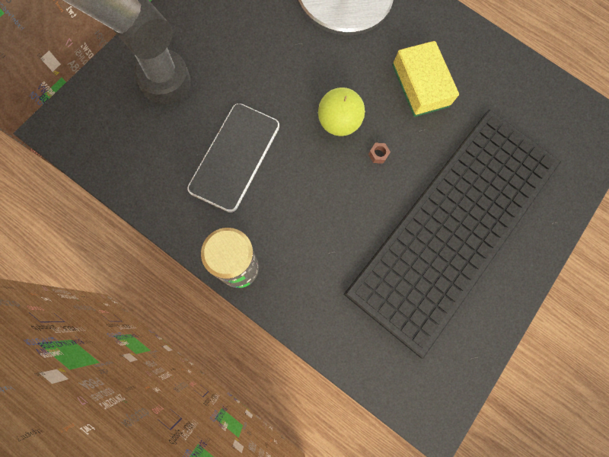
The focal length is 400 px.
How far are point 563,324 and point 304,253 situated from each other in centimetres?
114.8

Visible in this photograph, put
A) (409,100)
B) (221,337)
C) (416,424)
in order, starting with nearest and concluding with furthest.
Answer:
(416,424), (409,100), (221,337)

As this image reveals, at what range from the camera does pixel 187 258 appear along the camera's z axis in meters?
0.540

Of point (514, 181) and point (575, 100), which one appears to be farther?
point (575, 100)

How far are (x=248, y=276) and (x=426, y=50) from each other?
42.3cm

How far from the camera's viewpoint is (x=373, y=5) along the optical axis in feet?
2.073

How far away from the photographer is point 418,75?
22.96 inches

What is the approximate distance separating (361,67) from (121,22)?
34.5 centimetres

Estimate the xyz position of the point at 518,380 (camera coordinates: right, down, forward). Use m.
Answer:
(0.662, 0.470, 1.241)

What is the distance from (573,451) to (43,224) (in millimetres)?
1767

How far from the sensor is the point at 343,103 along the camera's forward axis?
53.8 centimetres

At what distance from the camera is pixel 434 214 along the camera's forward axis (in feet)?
1.828

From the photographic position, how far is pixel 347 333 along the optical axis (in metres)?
0.530

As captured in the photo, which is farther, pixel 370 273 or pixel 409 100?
pixel 409 100

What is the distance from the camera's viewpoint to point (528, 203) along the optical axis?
0.573m

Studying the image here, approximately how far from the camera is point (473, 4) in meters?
1.547

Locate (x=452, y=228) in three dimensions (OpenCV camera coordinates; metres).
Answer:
(0.205, 0.001, 0.554)
